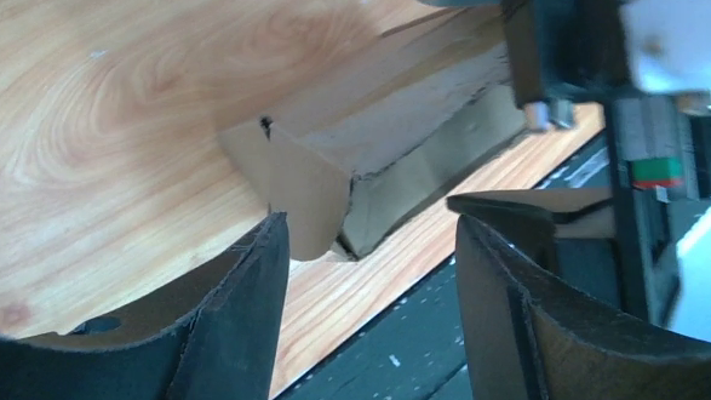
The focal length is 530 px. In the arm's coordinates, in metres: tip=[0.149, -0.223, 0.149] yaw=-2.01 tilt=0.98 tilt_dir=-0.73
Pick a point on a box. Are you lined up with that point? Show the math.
Box: at (365, 147)
Spot straight below the gripper: (267, 202)
Offset right in the image ≈ 0.008 m
Offset up in the image ≈ 0.024 m
Image right, in the arm's axes = (cos(yaw), sin(yaw)) = (cos(-2.01), sin(-2.01)) = (-0.425, -0.905)
Image up, in the arm's axes = (-sin(yaw), cos(yaw)) = (0.905, -0.425)
Move = offset right × image right + offset up × image up = 0.008 × (-0.425, -0.905) + 0.024 × (0.905, -0.425) = (0.018, -0.017) m
Target = tip + move = (0.149, -0.223) + (0.018, -0.017) = (0.167, -0.240) m
Length of the move = √(0.018² + (-0.017)²) = 0.025 m
Lined up (within 0.02 m)? 0.025 ≥ 0.02, so no
